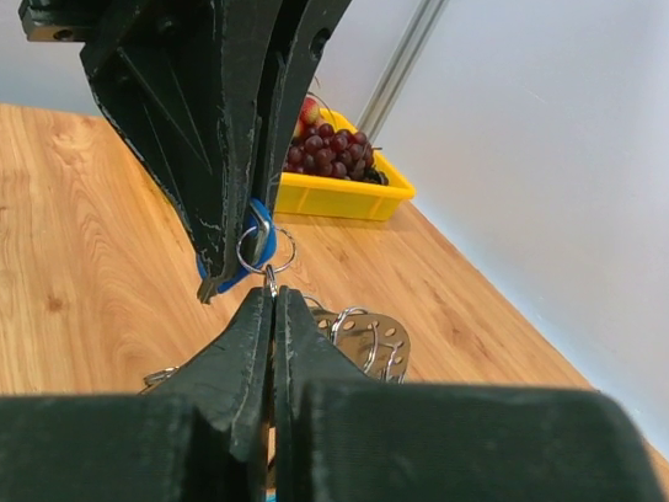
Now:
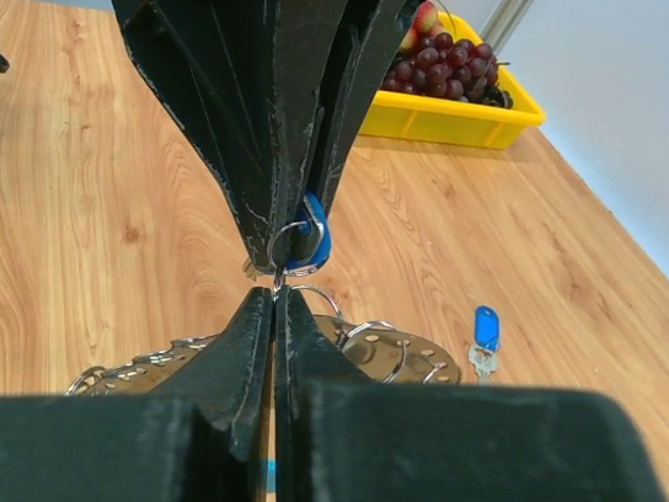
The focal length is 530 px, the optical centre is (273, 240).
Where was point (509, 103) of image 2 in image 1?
[385, 181]
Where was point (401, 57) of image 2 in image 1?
[294, 142]
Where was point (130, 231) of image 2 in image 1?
[54, 301]
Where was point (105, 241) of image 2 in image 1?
[28, 311]
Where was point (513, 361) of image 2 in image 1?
hidden
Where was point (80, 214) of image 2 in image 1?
[2, 287]
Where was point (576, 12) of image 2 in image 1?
[430, 109]
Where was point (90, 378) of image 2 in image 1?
hidden
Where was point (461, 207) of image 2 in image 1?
[354, 270]
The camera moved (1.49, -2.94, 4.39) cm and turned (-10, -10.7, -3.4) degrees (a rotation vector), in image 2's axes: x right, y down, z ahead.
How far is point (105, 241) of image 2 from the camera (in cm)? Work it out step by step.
In image 1: (28, 311)
Lens distortion: small
With the camera's turn undone = (28, 311) rotated by (10, 10.7, 3.4) degrees = (140, 205)
Disparity in y = 205 - 241 = -36 px
Pixels from centre = 205 - 240 = -35 px
Depth = (focal length * move down - pixels from centre * move ahead) / disparity = (530 * (-2.94) - (-35) * 4.39) / (-36) = (-1558.2 - (-153.65)) / (-36) = -1404.55 / (-36) = 39.0 cm
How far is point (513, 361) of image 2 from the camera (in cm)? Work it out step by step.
In image 1: hidden, so can't triangulate
Depth ~ 44.3 cm
